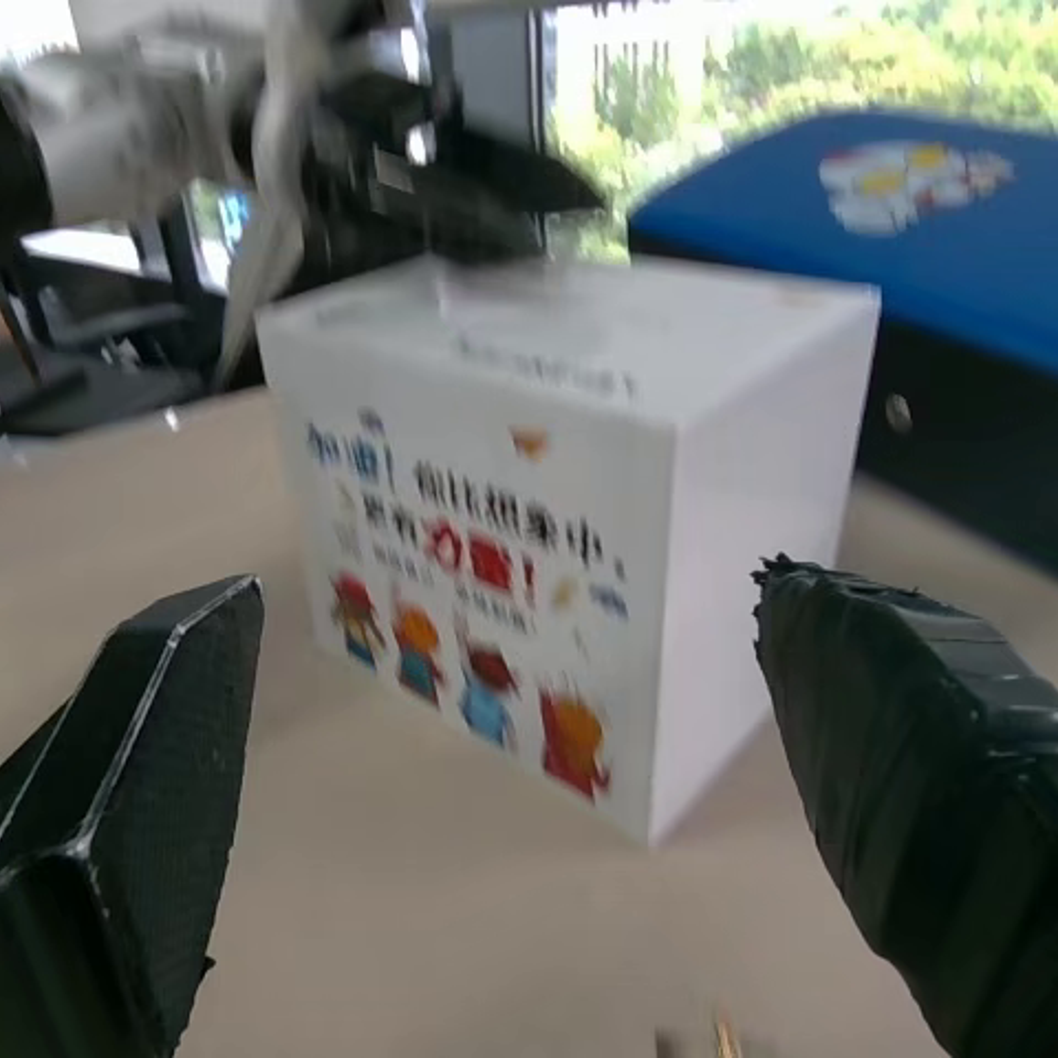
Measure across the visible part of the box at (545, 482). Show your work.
Actual size ≈ 17.1 cm
Endpoints: (507, 754), (576, 265)
Size in the image = √((576 − 507)² + (754 − 265)²) = 494 px
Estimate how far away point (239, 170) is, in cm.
33.9
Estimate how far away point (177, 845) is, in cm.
7.3
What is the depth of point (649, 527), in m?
0.218
